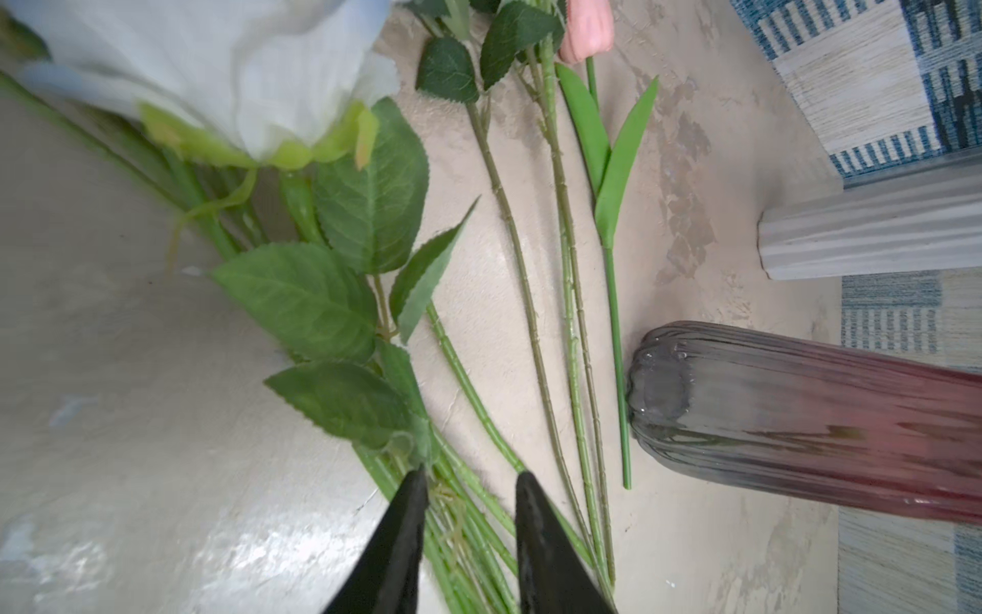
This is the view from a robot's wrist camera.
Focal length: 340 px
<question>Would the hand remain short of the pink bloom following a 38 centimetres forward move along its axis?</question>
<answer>no</answer>
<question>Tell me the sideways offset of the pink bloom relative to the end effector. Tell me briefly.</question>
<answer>7.0 centimetres right to line up with the pink bloom.</answer>
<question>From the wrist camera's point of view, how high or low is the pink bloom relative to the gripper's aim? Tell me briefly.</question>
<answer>Approximately 12.6 centimetres up.</answer>
